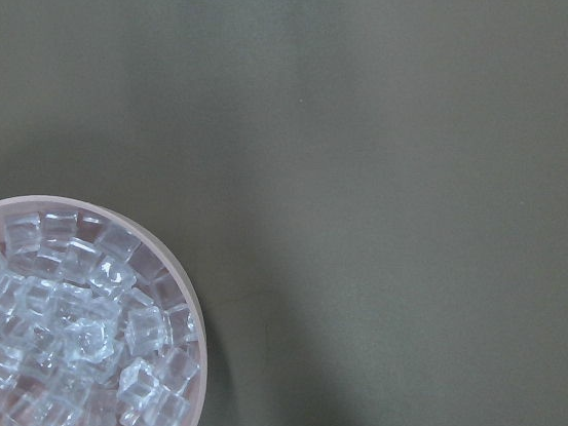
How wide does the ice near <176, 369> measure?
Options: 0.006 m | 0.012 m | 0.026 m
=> 0.026 m
